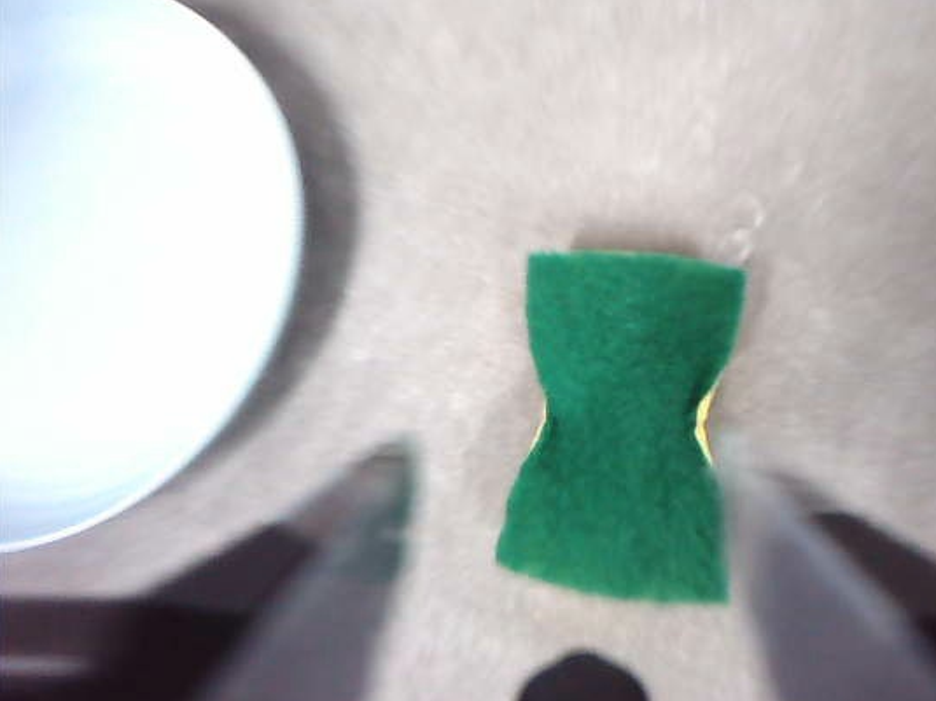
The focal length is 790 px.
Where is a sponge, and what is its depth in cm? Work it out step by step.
Location: (613, 509)
Edges: (611, 594), (630, 254)
Span in the image = sqrt((630 - 611)^2 + (594 - 254)^2) = 341 px
Physical span: about 9.8 cm
Depth = focal length * physical span / span in the image = 790 * 9.8 / 341 = 22.7 cm
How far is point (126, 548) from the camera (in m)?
0.270
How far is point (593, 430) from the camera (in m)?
0.233
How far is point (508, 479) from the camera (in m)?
0.263
